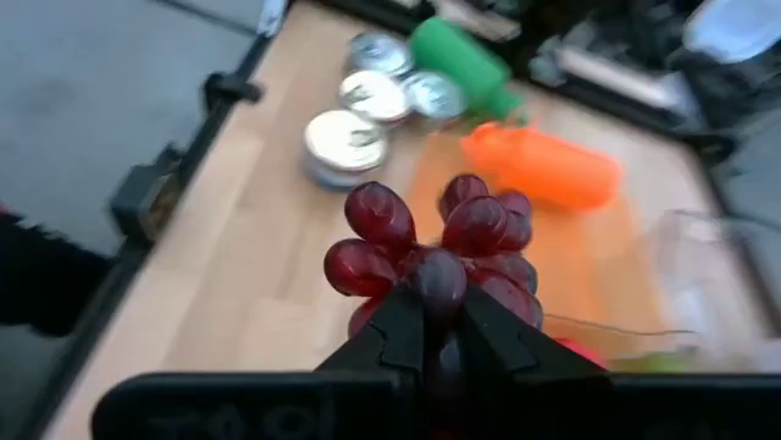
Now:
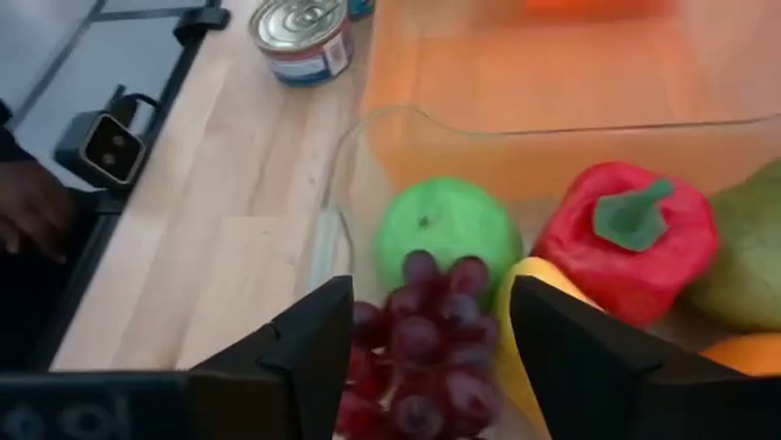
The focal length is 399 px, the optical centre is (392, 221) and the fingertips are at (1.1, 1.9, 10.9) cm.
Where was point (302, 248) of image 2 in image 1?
[327, 340]
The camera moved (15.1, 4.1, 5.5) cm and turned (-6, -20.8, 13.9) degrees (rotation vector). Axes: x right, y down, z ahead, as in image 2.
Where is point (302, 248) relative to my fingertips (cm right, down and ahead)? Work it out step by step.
Match in image 1: (327, 340)
Lens distortion: small
With the camera's turn undone = (327, 340) rotated by (6, 20.8, -13.9) degrees = (498, 292)
Shift in x = 498 - 302 = 196 px
Pixels from centre = 498 - 392 = 106 px
Depth = (focal length * move right - pixels from centre * move ahead) / shift = (399 * 15.1 - 106 * 5.5) / 196 = (6024.9 - 583) / 196 = 5441.9 / 196 = 27.8 cm
Right of the camera = (x - centre x) * depth / focal length = (302 - 392) * 27.8 / 399 = -6.3 cm
Down from the camera = (y - centre y) * depth / focal length = (248 - 221) * 27.8 / 399 = 1.9 cm
From the fingertips = (right, down, depth) - fingertips = (-6.3, 1.9, 27.8) - (1.1, 1.9, 10.9) = (-7.4, 0.0, 16.9) cm
Between the fingers? no
